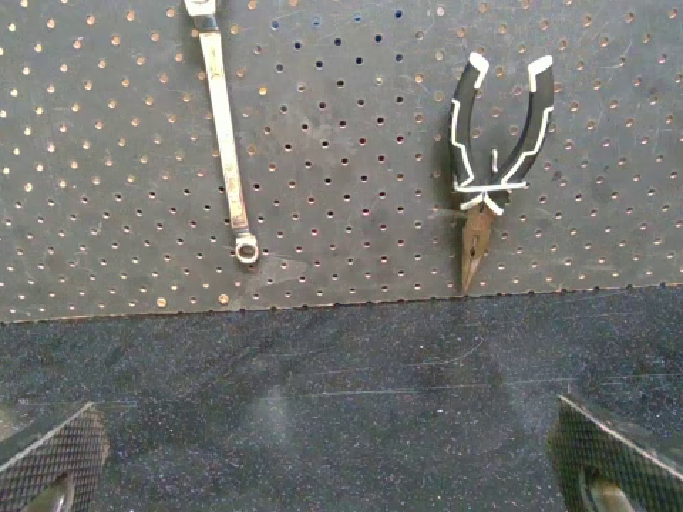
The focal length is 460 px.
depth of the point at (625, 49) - 30.4 cm
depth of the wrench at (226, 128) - 31.1 cm
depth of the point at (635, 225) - 35.7 cm
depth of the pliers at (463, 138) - 29.4 cm
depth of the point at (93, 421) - 9.5 cm
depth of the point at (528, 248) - 36.3 cm
